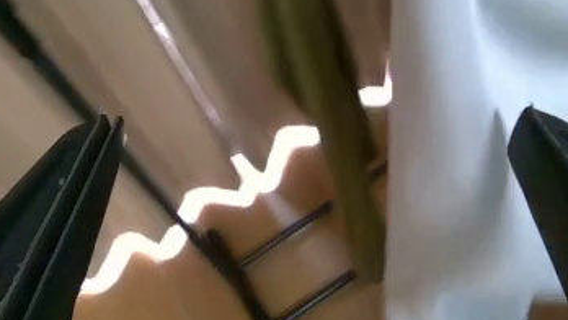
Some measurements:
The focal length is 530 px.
**Question:** Give me the depth of the spot at pixel (234,276).
[A] 531 mm
[B] 1082 mm
[C] 2208 mm
[D] 4505 mm
**Answer:** B

**Question:** Tell me the distance between the camera and the spot at pixel (288,229).
[A] 734 mm
[B] 1120 mm
**Answer:** B

**Question:** Give the 3D distance separating the spot at pixel (234,276) and the spot at pixel (294,297).
[A] 131 mm
[B] 284 mm
**Answer:** A

**Question:** Let me know the depth of the spot at pixel (252,257).
[A] 552 mm
[B] 4366 mm
[C] 2191 mm
[D] 1100 mm
**Answer:** D

**Question:** what's the real distance the spot at pixel (286,258) to the spot at pixel (266,229)
[A] 158 mm
[B] 324 mm
[C] 77 mm
[D] 37 mm
**Answer:** C

